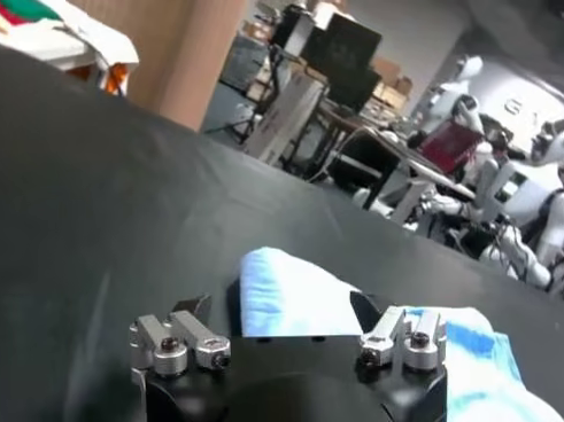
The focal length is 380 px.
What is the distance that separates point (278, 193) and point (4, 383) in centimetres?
39.0

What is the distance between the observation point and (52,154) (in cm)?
33.2

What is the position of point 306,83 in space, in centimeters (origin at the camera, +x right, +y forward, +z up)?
(15.6, 249.1, 84.2)

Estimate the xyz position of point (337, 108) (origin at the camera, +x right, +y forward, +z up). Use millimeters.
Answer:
(361, 2504, 677)

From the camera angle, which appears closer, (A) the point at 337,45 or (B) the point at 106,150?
(B) the point at 106,150

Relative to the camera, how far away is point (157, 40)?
1668 mm

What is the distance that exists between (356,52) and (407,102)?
16.527 ft

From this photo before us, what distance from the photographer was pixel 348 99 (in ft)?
10.371

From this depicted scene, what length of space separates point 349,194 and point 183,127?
136.09 inches

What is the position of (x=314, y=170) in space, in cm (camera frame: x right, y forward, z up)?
(19.2, 230.3, 24.7)

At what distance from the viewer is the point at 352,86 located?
6.876 feet

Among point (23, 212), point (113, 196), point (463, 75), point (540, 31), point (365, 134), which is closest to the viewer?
point (23, 212)

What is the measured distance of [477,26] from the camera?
248.64 inches

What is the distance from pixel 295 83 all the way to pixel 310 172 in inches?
29.66

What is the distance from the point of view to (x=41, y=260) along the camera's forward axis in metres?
0.227

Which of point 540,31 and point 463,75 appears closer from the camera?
point 463,75

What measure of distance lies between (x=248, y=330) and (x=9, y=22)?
0.628 m

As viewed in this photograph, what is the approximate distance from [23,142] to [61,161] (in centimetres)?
3.6

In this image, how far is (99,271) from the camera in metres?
0.244

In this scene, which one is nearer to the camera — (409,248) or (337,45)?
(409,248)

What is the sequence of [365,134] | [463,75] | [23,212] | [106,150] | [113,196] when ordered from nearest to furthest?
[23,212]
[113,196]
[106,150]
[365,134]
[463,75]

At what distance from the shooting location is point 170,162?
437 millimetres

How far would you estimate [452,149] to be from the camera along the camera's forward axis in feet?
5.990
